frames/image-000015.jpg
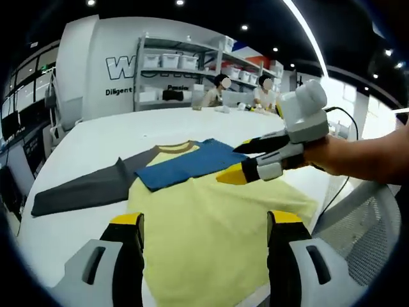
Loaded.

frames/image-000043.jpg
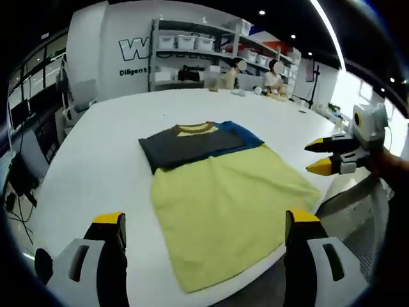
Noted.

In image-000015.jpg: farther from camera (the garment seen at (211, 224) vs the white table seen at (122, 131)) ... the white table
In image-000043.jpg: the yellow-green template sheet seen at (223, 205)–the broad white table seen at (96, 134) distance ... 0.49 metres
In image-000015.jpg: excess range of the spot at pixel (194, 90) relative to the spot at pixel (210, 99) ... 0.40 metres
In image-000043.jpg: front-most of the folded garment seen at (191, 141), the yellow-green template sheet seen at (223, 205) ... the yellow-green template sheet
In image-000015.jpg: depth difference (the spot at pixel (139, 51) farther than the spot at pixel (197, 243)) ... 1.53 metres
